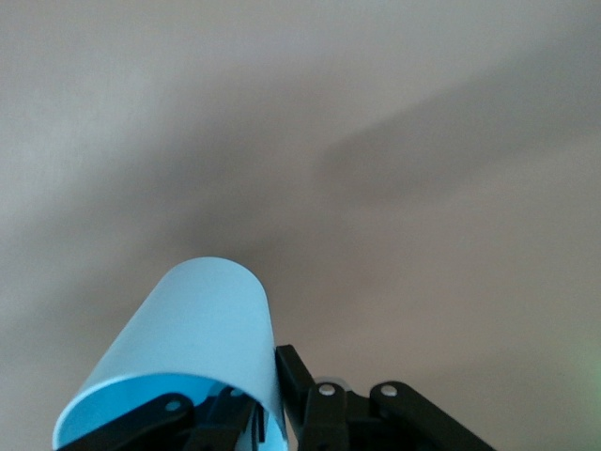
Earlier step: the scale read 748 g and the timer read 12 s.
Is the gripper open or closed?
Closed on a cup's wall
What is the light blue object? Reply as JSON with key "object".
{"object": "cup"}
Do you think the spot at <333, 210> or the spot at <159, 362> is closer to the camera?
the spot at <159, 362>
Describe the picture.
A black gripper holds a light blue cup by its wall above a plain, greyish-beige surface with soft shadows.
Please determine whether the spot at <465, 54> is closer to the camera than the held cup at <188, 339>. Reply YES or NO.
NO
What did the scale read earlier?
The scale read 748 g.
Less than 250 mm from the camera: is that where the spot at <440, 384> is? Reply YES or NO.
NO
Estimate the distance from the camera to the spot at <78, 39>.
250 mm
